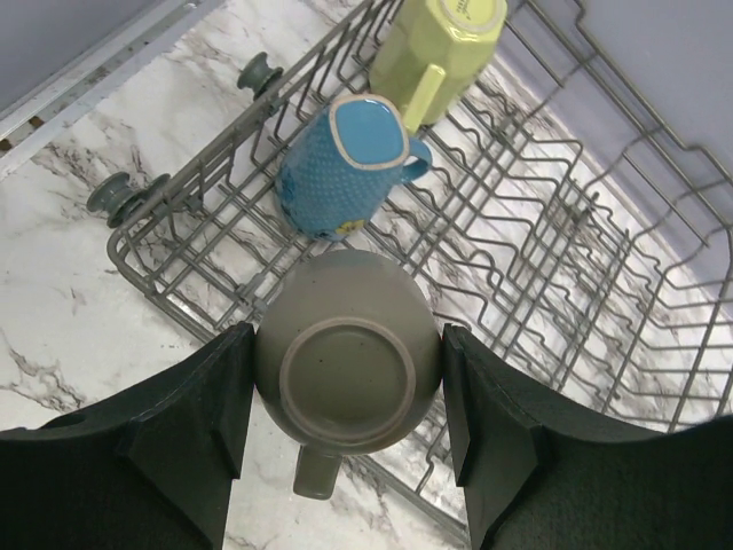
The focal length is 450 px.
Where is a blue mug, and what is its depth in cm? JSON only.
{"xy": [341, 166], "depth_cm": 26.8}
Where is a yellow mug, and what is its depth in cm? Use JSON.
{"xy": [439, 45], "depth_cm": 31.4}
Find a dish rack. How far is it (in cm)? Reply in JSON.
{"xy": [528, 246], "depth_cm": 45.2}
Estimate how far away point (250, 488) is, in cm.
32.7
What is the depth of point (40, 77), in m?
0.328
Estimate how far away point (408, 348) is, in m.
0.130
